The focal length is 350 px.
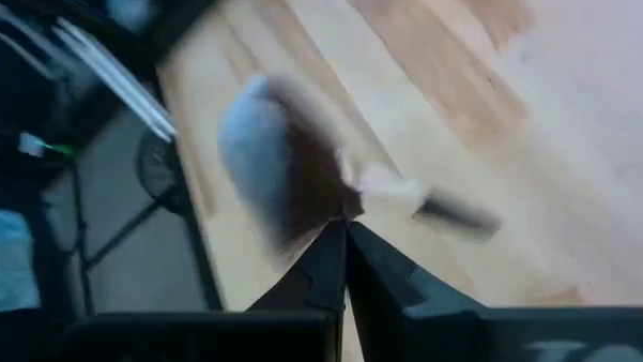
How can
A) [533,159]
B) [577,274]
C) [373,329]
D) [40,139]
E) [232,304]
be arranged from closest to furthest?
[373,329] < [577,274] < [533,159] < [232,304] < [40,139]

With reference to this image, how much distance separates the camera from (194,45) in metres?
0.414

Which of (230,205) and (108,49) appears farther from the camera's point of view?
(108,49)

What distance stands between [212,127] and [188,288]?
159mm

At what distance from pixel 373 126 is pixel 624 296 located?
0.172 meters

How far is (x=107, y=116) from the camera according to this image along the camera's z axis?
0.480 metres

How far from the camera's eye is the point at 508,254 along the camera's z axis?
0.650ft

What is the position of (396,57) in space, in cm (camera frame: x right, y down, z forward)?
(5.7, -9.4, 26.6)

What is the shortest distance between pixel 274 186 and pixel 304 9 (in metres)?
0.261

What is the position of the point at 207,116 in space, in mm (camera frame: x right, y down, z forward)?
(-121, -69, 369)

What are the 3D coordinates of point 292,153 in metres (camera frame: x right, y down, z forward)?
(-0.010, -0.010, 0.125)

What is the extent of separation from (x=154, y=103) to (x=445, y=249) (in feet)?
1.195

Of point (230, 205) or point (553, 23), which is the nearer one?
point (553, 23)

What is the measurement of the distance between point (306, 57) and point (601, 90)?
0.712 feet

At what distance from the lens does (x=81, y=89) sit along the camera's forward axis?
485 millimetres

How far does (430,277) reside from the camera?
7.0cm

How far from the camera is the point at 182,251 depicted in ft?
1.112

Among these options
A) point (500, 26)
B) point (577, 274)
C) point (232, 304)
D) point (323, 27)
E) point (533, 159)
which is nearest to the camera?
point (577, 274)

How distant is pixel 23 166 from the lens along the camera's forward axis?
0.488 m

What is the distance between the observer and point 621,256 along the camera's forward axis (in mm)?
173

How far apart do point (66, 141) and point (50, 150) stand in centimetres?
2.8

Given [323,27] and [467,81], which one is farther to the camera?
[323,27]

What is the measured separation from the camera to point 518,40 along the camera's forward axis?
0.223 m
